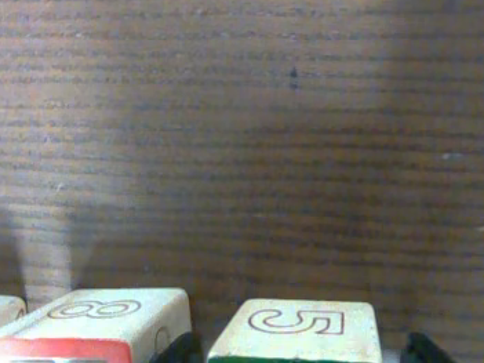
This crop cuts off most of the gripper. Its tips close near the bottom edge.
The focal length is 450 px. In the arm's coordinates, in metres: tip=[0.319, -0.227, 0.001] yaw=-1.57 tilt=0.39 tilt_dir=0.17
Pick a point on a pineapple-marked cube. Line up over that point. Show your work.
Pineapple-marked cube: pixel (64, 358)
Where the gripper would land: (293, 359)
Gap right in the image ≈ -0.040 m
Gap up in the image ≈ 0.007 m
Image right, in the arm's axes = (cos(yaw), sin(yaw)) = (cos(-1.57), sin(-1.57)) = (0.001, -1.000)
Image up, in the arm's axes = (-sin(yaw), cos(yaw)) = (1.000, 0.001)
Move = gap right × image right + gap up × image up = -0.040 × (0.001, -1.000) + 0.007 × (1.000, 0.001) = (0.007, 0.040) m
Goal = tip + move = (0.319, -0.227) + (0.007, 0.040) = (0.326, -0.187) m
Length of the move = √(0.007² + 0.040²) = 0.041 m
Lined up before moving (within 0.02 m)? 0.041 ≥ 0.02, so no
